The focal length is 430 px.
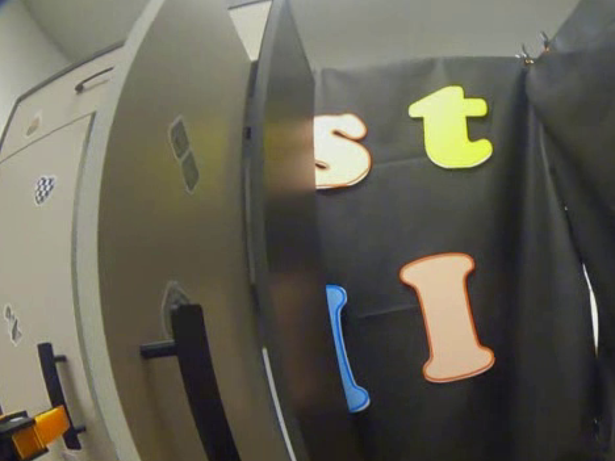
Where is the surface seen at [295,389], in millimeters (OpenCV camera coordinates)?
(-22, 178, 412)

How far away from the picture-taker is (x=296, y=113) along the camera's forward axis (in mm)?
676

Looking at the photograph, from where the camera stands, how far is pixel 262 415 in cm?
36.6

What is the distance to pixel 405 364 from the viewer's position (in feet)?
2.98

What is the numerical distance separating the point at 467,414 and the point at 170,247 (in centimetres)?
87.2

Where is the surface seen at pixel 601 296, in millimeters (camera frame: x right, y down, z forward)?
(605, 142, 718)

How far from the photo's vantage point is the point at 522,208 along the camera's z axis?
3.141 ft

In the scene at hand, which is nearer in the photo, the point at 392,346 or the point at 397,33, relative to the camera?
the point at 392,346

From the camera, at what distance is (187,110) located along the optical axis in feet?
1.02

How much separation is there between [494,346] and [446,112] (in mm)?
720

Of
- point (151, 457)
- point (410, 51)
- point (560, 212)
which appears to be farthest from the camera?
point (410, 51)

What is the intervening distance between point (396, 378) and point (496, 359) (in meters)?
0.24

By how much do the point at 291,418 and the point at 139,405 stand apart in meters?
0.24

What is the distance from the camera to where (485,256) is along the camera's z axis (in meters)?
0.94

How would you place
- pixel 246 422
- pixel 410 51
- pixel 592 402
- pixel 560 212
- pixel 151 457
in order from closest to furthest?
pixel 151 457 → pixel 246 422 → pixel 592 402 → pixel 560 212 → pixel 410 51

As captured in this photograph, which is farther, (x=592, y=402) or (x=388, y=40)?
(x=388, y=40)

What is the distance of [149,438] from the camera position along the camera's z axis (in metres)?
0.18

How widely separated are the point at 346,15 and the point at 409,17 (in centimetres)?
21.2

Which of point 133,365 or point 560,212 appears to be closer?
point 133,365

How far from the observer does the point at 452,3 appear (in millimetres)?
1223

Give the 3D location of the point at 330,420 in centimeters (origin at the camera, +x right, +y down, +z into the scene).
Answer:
(1.5, 28.3, 52.2)

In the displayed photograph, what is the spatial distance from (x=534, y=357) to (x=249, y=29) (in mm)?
951

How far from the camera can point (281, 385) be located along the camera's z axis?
1.301 ft
